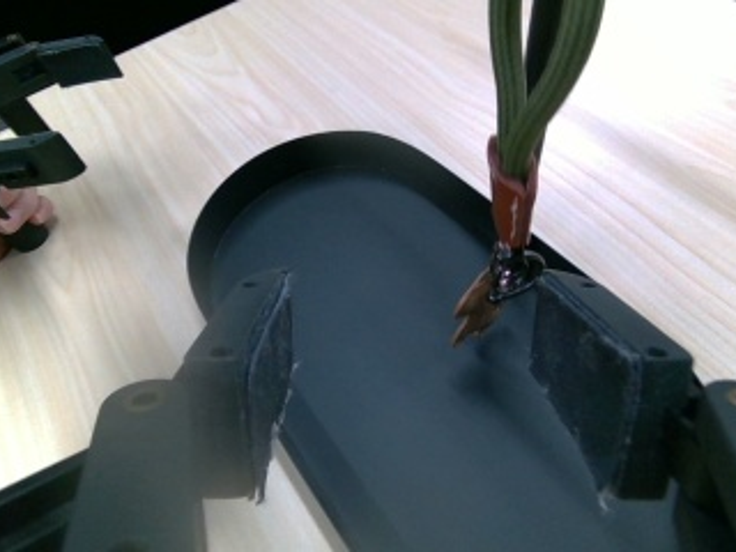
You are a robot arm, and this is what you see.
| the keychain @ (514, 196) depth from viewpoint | 143 mm |
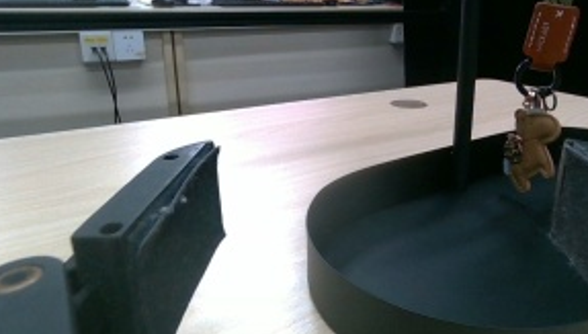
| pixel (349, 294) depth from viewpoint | 169 mm |
